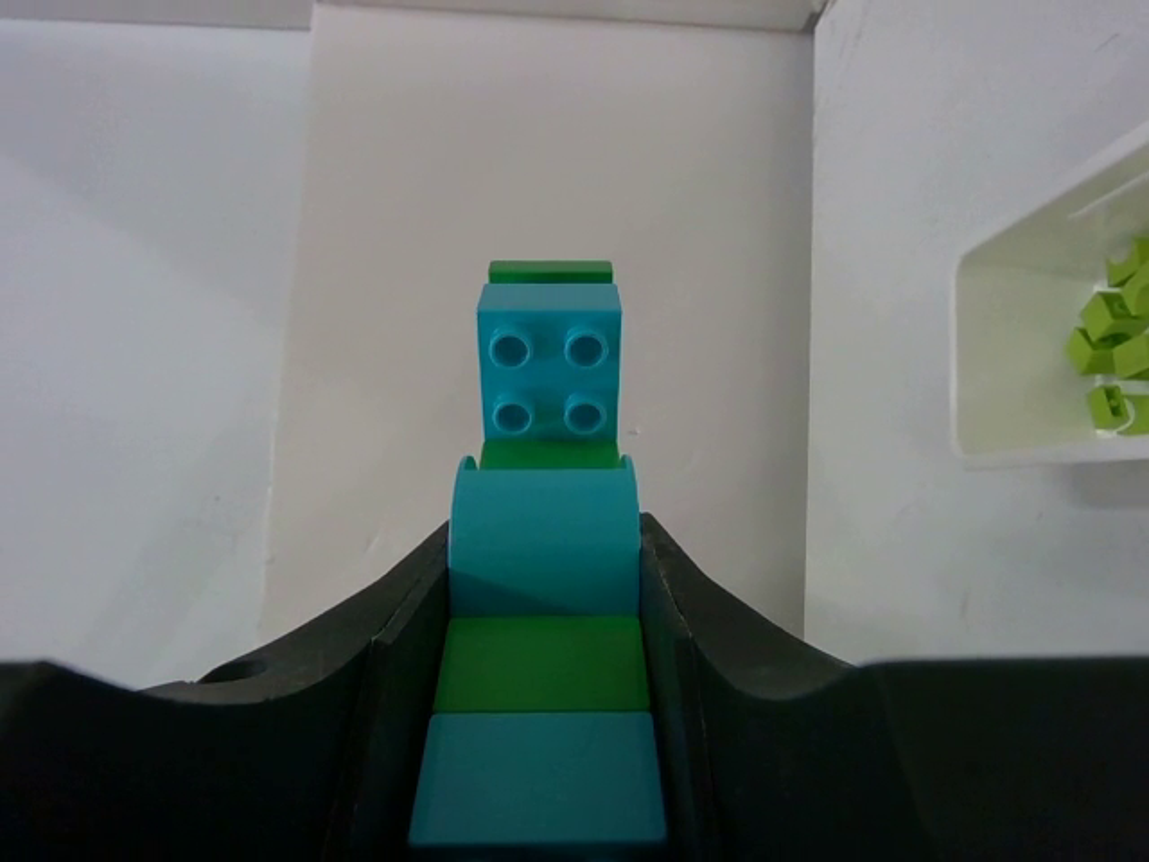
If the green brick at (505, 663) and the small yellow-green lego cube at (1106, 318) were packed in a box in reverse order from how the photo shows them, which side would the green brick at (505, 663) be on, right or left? right
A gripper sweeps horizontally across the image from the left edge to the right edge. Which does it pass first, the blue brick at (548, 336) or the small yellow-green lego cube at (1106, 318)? the blue brick
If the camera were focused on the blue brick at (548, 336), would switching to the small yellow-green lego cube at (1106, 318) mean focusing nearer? no
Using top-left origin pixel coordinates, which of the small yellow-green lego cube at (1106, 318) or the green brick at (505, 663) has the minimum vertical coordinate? the small yellow-green lego cube
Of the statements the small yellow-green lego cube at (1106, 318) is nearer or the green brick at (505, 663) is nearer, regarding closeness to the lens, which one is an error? the small yellow-green lego cube is nearer
